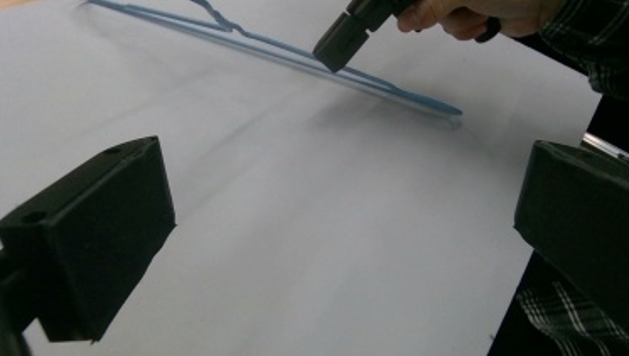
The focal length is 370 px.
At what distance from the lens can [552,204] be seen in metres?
0.077

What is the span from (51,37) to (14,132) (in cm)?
12.0

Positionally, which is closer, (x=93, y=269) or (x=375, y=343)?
(x=93, y=269)

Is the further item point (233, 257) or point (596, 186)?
point (233, 257)

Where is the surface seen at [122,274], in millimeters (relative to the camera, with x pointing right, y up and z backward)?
(-38, -19, -72)

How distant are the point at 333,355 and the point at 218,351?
0.066 meters

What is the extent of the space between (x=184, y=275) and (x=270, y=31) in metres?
0.292

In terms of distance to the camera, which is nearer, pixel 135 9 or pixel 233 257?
pixel 233 257

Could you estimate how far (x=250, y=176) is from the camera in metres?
0.282

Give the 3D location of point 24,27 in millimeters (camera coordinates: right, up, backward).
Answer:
(-266, 138, -345)

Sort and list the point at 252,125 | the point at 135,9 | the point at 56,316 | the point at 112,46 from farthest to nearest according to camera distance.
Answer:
the point at 135,9, the point at 112,46, the point at 252,125, the point at 56,316

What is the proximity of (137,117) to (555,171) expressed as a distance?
0.301m

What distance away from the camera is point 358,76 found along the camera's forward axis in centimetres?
38.7

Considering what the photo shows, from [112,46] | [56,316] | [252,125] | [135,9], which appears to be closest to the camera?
[56,316]

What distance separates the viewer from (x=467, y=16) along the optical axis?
0.290 meters

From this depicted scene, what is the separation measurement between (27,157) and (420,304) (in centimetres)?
29.0

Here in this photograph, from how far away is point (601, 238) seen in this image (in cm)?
6.7

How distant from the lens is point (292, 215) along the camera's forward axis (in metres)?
0.267

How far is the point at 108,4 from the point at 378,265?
0.379 m

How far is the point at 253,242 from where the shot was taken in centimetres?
24.8

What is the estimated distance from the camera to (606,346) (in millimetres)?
279

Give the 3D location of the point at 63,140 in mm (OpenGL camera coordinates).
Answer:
(-185, 27, -274)

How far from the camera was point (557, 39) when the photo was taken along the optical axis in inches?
11.47
